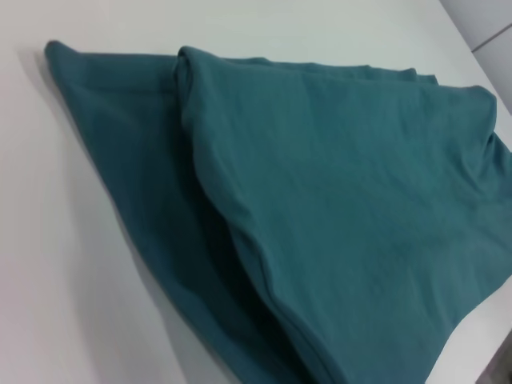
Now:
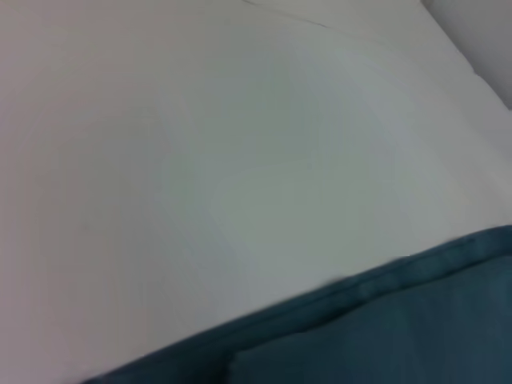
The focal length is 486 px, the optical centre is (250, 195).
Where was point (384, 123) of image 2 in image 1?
out of view
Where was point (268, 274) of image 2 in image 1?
[202, 48]
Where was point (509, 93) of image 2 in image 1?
out of view
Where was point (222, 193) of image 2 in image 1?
out of view
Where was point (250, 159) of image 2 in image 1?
out of view
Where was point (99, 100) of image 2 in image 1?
out of view
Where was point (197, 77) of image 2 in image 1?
out of view
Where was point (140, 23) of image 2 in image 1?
out of view
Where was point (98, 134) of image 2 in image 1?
out of view
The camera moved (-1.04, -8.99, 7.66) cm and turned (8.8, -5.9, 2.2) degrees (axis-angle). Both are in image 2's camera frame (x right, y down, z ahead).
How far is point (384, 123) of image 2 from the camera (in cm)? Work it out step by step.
Same point in image 1: out of view, so can't triangulate
Estimated depth ~ 48.3 cm
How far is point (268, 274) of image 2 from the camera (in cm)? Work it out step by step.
Same point in image 1: (202, 48)
Lens distortion: small
Corrected for the turn = (202, 48) rotated by (-8.8, 5.9, -2.2) degrees = (249, 128)
Parallax in y = 128 - 274 = -146 px
Pixels from centre = 128 - 195 = -67 px
Depth = (focal length * move down - pixels from centre * move ahead) / parallax = (486 * (-8.99) - (-67) * 7.66) / (-146) = (-4369.14 - (-513.22)) / (-146) = -3855.92 / (-146) = 26.4 cm
